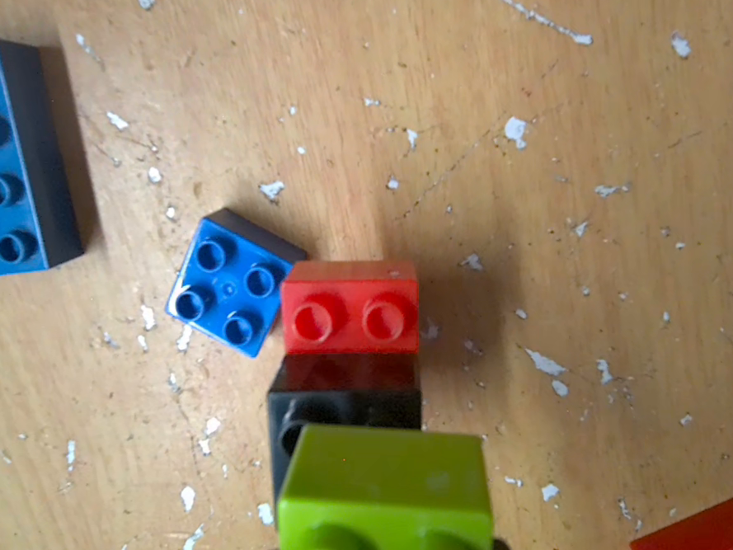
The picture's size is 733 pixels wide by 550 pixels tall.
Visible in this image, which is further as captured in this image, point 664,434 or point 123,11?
point 664,434

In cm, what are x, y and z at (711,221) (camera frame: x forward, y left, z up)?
(17.3, -10.7, 1.6)

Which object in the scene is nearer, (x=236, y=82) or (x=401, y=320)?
(x=401, y=320)

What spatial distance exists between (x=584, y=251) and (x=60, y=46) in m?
0.175

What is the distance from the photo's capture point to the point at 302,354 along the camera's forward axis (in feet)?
0.412

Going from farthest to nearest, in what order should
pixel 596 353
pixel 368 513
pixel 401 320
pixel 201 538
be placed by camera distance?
pixel 201 538 > pixel 596 353 > pixel 401 320 > pixel 368 513

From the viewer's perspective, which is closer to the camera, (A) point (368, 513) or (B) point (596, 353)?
(A) point (368, 513)

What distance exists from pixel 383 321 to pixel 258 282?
0.174 ft

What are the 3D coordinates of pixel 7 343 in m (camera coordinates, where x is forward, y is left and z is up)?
(0.196, 0.127, -0.022)

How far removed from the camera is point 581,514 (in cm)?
19.9

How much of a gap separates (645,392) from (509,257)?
0.064m

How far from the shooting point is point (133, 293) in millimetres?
188

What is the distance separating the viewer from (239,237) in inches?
6.42

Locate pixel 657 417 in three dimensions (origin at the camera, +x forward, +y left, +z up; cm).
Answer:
(18.9, -9.9, -4.5)

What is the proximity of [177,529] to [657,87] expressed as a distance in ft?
0.711

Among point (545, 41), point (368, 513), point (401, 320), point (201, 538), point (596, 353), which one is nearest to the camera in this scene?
point (368, 513)

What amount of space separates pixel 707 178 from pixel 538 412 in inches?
3.43

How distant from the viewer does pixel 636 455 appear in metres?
0.193

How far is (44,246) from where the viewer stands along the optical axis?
6.54 inches

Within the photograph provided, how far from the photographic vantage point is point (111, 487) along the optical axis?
208 millimetres

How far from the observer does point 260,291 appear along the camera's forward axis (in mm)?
164

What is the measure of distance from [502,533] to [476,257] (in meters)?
0.096

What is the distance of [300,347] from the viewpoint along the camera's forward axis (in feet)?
0.415
